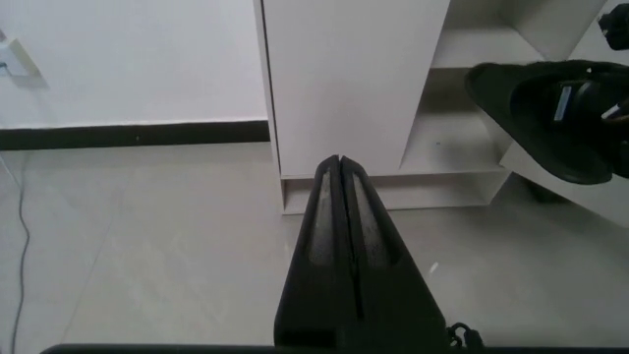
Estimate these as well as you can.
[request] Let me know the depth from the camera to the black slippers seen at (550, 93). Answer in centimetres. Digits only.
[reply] 32.4
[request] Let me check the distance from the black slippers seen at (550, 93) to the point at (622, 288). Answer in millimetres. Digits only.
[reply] 577
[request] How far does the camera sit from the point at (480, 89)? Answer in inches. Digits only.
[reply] 13.9
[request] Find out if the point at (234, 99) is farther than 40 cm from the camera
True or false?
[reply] True.
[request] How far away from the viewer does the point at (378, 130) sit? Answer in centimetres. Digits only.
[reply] 54.5
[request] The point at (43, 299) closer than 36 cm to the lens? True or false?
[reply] False.
